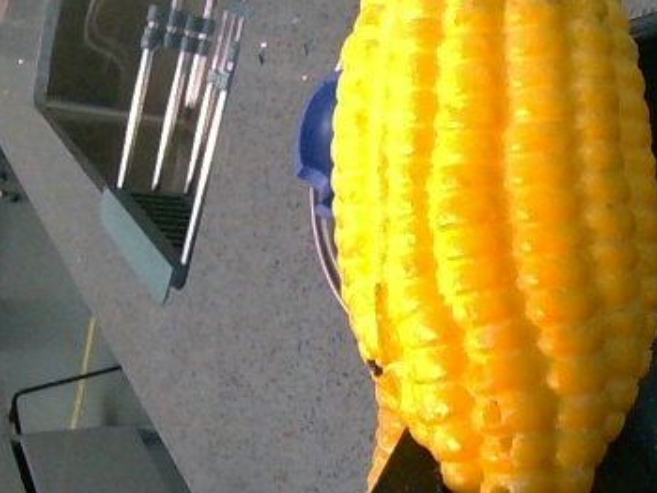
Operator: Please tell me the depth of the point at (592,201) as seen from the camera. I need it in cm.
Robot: 7.9 cm
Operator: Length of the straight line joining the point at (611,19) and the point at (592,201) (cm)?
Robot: 2.5 cm
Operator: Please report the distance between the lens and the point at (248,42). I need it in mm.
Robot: 503 mm
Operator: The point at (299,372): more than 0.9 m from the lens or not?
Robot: No
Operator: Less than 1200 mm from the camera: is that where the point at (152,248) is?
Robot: Yes
